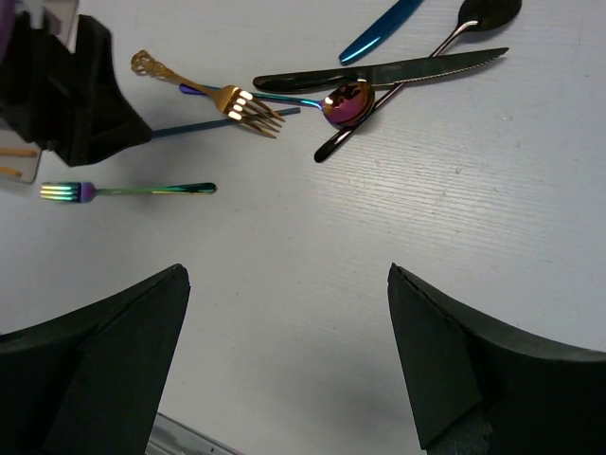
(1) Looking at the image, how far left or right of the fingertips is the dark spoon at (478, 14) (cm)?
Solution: right by 14.6
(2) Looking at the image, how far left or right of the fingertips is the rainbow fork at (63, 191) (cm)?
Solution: left by 26.5
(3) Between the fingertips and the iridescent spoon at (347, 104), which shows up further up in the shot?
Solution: the iridescent spoon at (347, 104)
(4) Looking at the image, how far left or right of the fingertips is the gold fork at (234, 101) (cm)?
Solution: left by 5.9
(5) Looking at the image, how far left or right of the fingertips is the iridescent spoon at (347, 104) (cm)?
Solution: right by 4.2
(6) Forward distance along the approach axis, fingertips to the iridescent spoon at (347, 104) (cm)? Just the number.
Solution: 19.3
